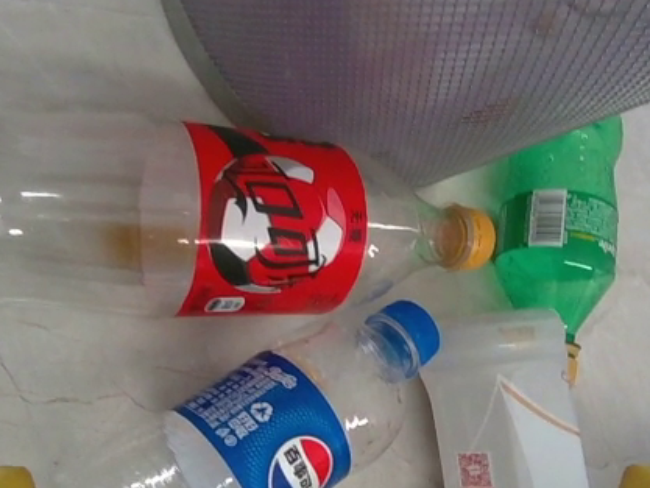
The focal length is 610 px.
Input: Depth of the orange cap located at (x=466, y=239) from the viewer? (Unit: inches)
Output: 11.1 inches
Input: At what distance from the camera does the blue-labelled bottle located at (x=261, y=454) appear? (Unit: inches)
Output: 7.5 inches
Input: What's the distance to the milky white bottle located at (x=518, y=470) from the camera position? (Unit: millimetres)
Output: 249 millimetres
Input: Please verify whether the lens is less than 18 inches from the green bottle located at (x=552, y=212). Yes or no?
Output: Yes
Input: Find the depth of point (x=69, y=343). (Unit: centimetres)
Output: 22.4 centimetres
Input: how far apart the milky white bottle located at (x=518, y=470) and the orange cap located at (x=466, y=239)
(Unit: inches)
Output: 4.0 inches
